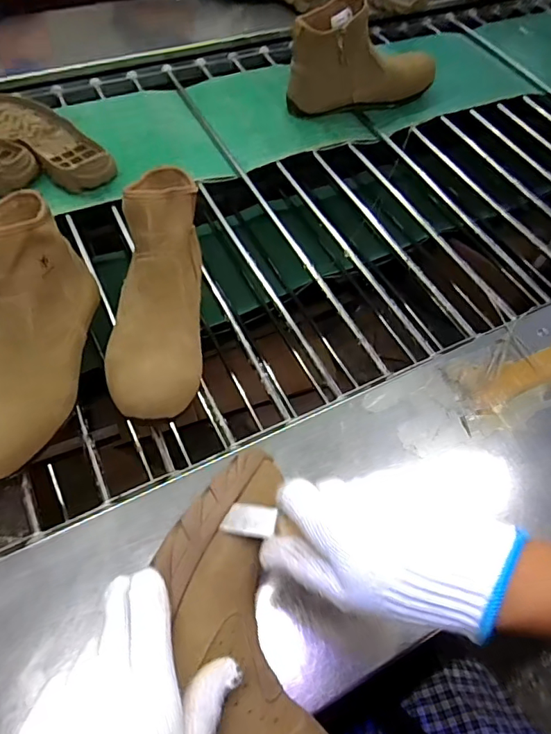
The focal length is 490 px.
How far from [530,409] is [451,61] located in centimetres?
86.4

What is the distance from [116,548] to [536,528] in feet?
1.316

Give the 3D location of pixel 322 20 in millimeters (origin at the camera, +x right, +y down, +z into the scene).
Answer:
(78, -560, 817)

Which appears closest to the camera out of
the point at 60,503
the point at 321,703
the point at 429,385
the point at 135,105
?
the point at 321,703

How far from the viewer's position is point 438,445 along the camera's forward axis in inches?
19.92

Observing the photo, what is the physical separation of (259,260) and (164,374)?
0.704 metres

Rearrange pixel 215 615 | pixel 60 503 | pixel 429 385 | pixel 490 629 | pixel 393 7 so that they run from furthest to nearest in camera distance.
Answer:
pixel 393 7, pixel 60 503, pixel 429 385, pixel 215 615, pixel 490 629

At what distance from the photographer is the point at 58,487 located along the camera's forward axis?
83.0cm

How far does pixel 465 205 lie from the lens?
2.792 ft

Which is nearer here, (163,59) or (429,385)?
(429,385)

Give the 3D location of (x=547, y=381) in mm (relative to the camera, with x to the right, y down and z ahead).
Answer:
(315, 18, 550)

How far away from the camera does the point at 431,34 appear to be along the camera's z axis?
1.097m

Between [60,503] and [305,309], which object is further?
[305,309]

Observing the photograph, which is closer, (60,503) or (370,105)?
(60,503)

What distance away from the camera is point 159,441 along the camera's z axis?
1.796ft

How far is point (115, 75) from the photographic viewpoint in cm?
95.6

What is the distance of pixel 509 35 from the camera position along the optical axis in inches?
44.57

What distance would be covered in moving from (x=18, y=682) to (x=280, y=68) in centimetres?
104.8

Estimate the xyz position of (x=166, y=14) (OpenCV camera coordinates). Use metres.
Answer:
(-0.234, -0.761, 1.111)

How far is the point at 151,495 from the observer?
1.638 ft

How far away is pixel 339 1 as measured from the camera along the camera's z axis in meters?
0.804

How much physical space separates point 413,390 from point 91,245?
88.5cm

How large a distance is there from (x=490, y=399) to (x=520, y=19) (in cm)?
112.2
